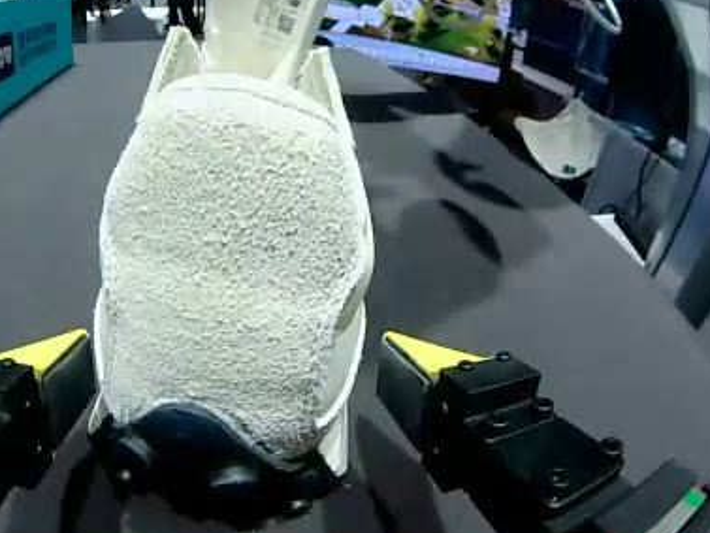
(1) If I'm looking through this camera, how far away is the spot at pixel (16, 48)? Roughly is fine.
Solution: 29 cm
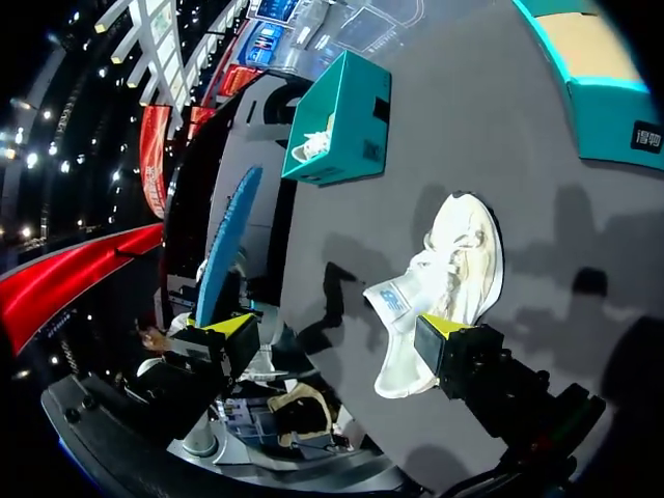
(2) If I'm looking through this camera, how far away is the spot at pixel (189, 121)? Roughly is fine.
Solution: 421 cm
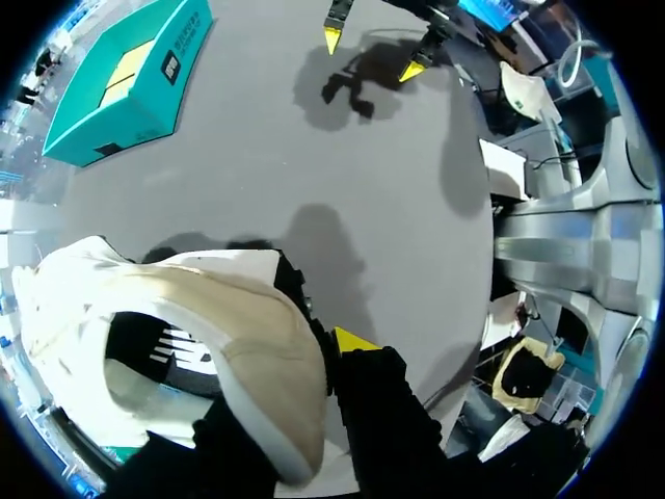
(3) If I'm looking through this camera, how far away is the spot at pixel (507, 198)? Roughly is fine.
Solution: 65 cm
